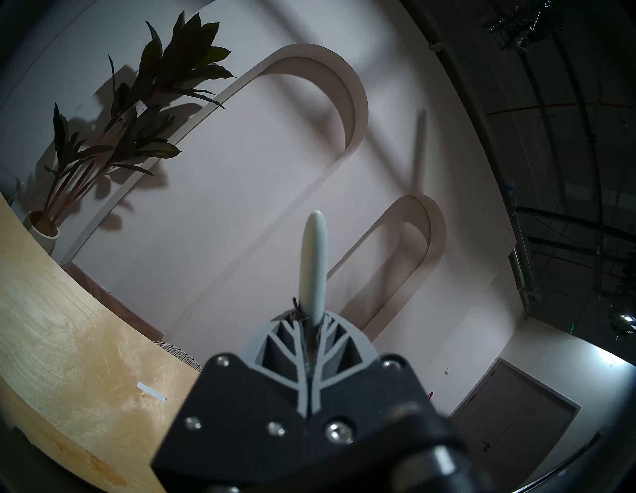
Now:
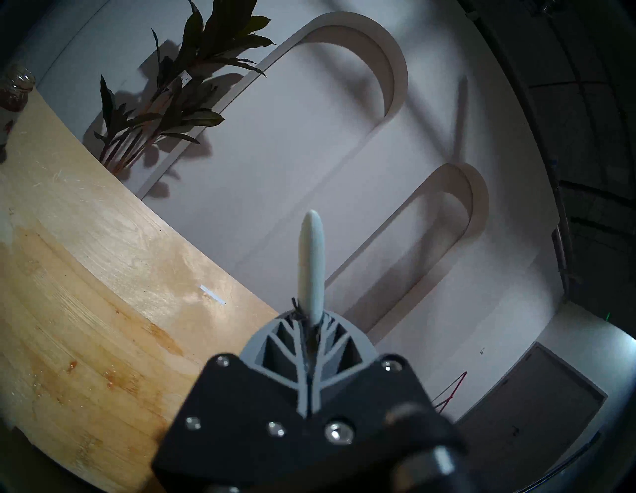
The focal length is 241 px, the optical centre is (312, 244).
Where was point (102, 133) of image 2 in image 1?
[53, 167]
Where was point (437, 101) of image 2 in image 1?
[396, 134]
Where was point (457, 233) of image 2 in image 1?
[417, 260]
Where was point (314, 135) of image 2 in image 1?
[275, 167]
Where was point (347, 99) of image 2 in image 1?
[309, 131]
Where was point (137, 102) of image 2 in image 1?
[90, 130]
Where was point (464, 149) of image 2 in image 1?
[422, 181]
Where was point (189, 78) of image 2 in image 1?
[144, 108]
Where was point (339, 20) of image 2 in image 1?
[301, 51]
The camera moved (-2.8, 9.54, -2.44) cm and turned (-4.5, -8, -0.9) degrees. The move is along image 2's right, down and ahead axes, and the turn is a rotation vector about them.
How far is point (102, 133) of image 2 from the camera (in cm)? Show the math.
Match in image 1: (53, 167)
Lens distortion: too large to triangulate
Estimated depth ~ 118.4 cm
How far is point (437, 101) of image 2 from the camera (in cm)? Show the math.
Match in image 1: (396, 134)
Lens distortion: too large to triangulate
Estimated depth ~ 158.1 cm
